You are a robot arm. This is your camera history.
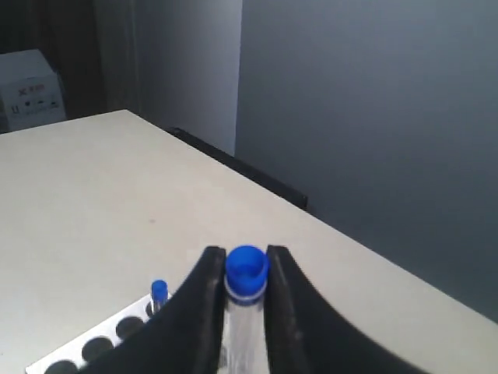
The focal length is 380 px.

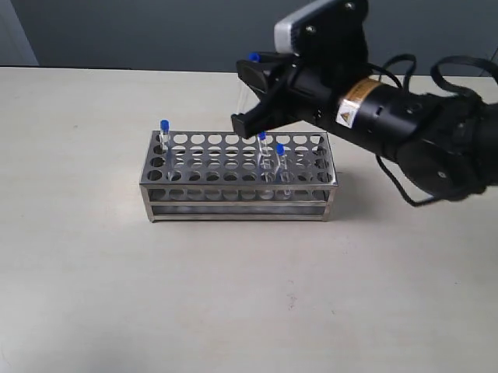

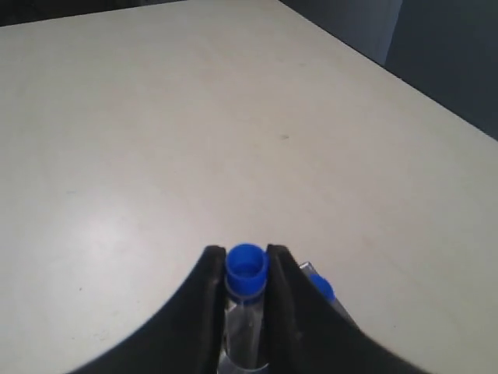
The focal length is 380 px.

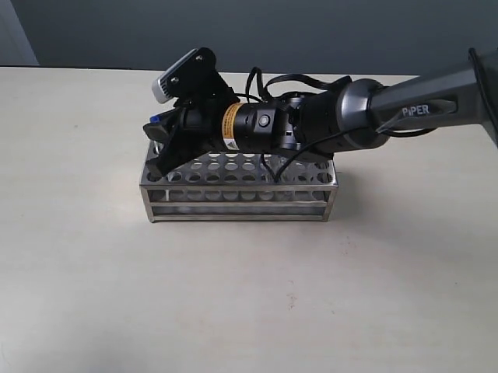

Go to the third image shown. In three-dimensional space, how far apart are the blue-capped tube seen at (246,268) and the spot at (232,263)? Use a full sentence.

The estimated distance from the spot at (232,263) to the blue-capped tube seen at (246,268) is 0.5 centimetres.

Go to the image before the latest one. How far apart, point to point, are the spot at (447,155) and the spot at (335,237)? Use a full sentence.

distance from the spot at (447,155) to the spot at (335,237) is roughly 16.7 centimetres

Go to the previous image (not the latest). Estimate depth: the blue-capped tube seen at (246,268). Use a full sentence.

The distance from the camera to the blue-capped tube seen at (246,268) is 10.7 centimetres.

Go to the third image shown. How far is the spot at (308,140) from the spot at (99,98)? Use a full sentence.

The Euclidean distance from the spot at (308,140) to the spot at (99,98) measures 24.2 centimetres.

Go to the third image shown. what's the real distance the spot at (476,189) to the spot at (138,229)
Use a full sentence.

The direct distance between the spot at (476,189) and the spot at (138,229) works out to 29.8 centimetres.

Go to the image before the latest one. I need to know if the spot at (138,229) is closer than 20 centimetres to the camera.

No

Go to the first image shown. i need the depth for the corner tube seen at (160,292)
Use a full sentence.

The z-distance from the camera to the corner tube seen at (160,292) is 27.9 centimetres.

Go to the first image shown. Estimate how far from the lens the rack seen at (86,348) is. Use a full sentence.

The camera depth at the rack seen at (86,348) is 27.1 centimetres.

